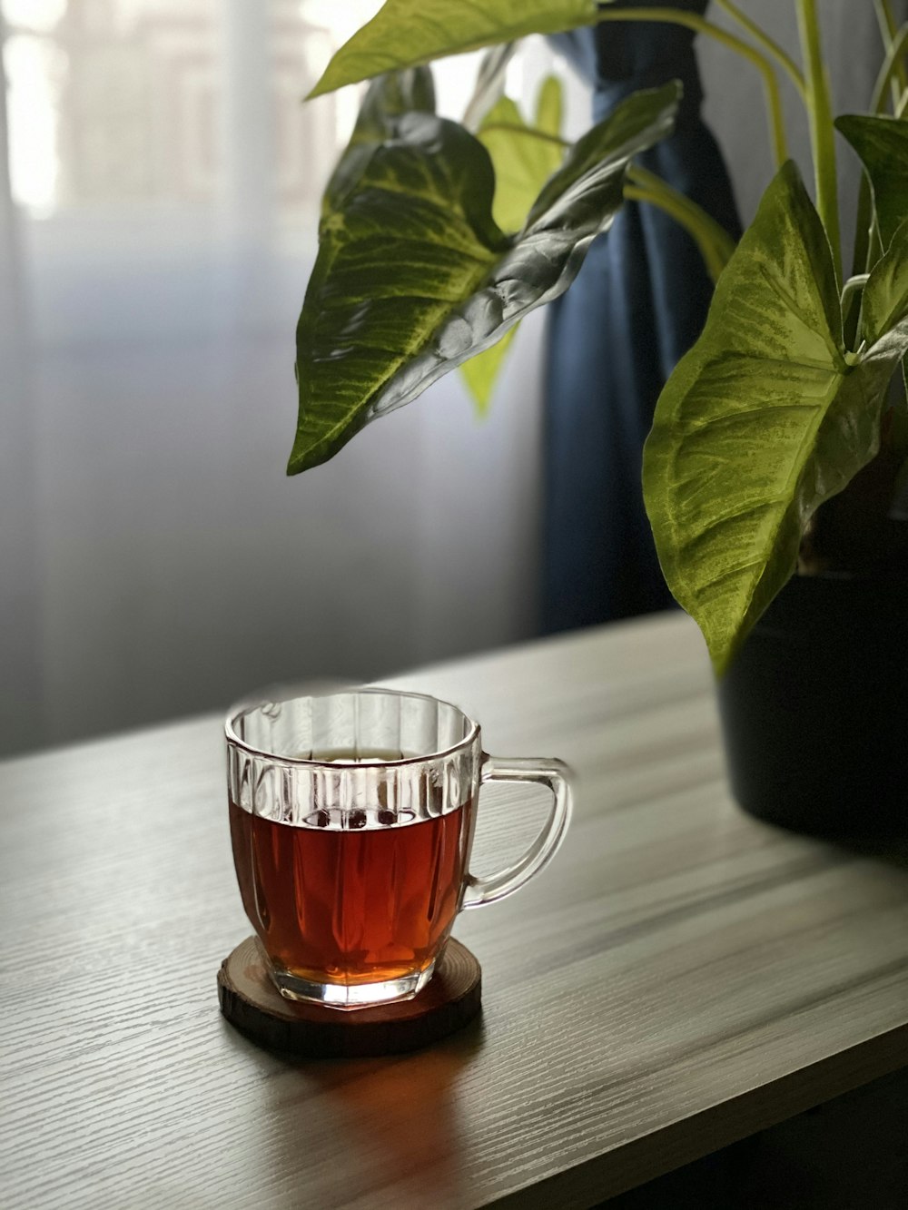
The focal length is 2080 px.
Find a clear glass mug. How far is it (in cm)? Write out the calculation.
Pixel: (366, 836)
Opposite edges: (310, 1001), (414, 693)
Size in the image = sqrt((414 - 310)^2 + (1001 - 693)^2) = 325 px
Actual size: about 10.0 cm
Distance = focal length * actual size / size in the image = 2080 * 10.0 / 325 = 64.0 cm
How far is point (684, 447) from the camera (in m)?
0.62
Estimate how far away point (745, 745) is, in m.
0.80
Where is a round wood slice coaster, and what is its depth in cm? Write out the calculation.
Pixel: (347, 1024)
Opposite edges: (221, 1009), (479, 1007)
Size in the image = sqrt((479 - 221)^2 + (1009 - 1007)^2) = 258 px
Actual size: about 8.0 cm
Distance = focal length * actual size / size in the image = 2080 * 8.0 / 258 = 64.5 cm
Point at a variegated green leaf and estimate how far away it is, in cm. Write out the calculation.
Pixel: (438, 258)
Opposite edges: (289, 465), (677, 87)
Size in the image = sqrt((677 - 289)^2 + (465 - 87)^2) = 542 px
Actual size: about 18.2 cm
Distance = focal length * actual size / size in the image = 2080 * 18.2 / 542 = 69.8 cm
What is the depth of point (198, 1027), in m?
0.65
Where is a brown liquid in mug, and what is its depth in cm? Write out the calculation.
Pixel: (351, 892)
Opposite edges: (240, 892), (458, 894)
Size in the image = sqrt((458 - 240)^2 + (894 - 892)^2) = 218 px
Actual size: about 6.7 cm
Distance = focal length * actual size / size in the image = 2080 * 6.7 / 218 = 63.9 cm
